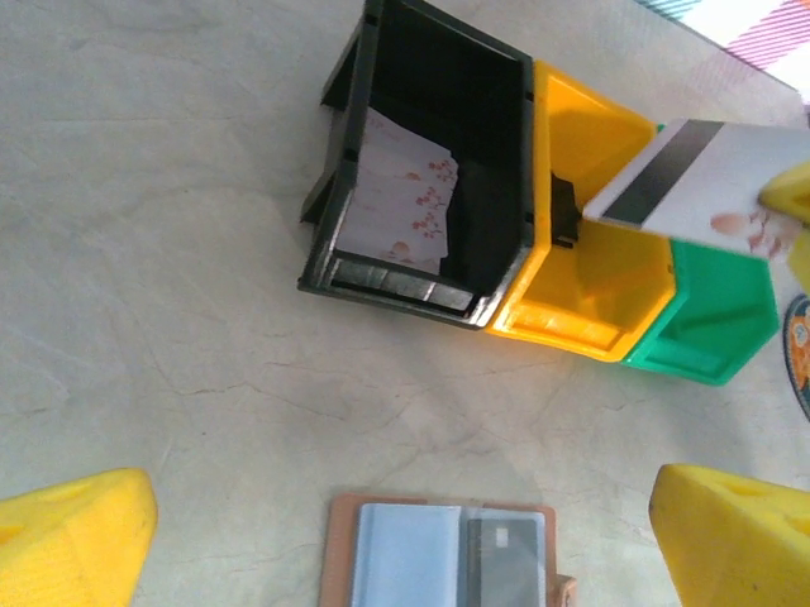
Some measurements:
* **fingertip distance (the black bin at <443, 79>):** 30.9 centimeters
* **the yellow bin at <589, 300> z distance from camera:** 38.8 centimeters
